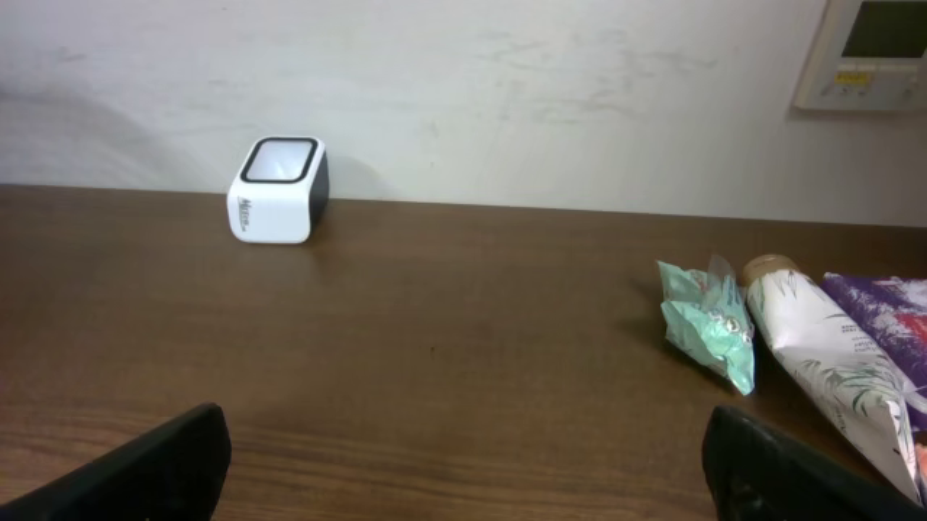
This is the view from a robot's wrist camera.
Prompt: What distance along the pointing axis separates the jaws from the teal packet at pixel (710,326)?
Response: About 0.218 meters.

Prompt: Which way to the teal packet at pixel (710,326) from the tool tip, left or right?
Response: Right.

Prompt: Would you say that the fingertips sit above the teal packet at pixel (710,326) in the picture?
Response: No.

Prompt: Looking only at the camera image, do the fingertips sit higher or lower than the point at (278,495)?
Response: Higher.

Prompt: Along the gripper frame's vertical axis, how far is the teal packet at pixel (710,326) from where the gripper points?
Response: Down 0.114 meters.

